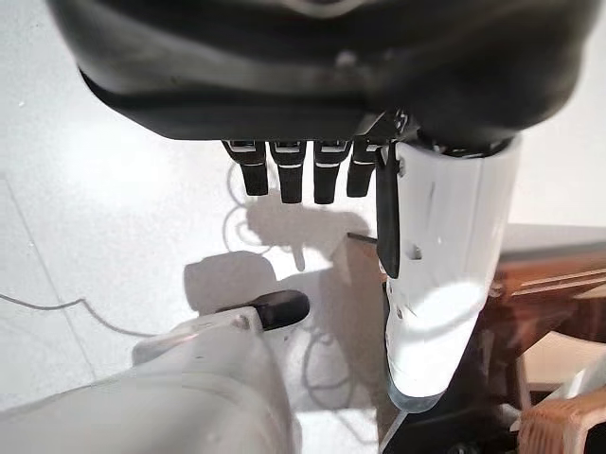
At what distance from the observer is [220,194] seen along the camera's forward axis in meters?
0.595

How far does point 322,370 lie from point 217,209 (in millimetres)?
365

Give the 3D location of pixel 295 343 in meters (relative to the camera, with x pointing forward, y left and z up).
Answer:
(0.579, 0.028, -0.228)

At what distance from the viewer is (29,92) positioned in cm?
57.5

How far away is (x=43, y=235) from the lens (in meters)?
0.551

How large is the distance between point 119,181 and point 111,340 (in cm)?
28.7

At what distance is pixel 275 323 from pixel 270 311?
2.3 cm

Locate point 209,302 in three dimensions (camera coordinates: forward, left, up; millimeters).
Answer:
(567, 186, -146)

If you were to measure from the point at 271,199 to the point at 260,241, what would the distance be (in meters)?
0.086

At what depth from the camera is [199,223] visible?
58.2 cm

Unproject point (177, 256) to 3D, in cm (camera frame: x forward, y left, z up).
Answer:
(57.0, 24.7, -6.3)

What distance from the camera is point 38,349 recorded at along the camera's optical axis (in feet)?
1.759

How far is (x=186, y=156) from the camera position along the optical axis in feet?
1.956

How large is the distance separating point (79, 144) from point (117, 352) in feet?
1.276

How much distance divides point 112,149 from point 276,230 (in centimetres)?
34.4

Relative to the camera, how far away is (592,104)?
0.721 meters

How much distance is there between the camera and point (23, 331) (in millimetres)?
536

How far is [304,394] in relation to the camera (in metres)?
0.573
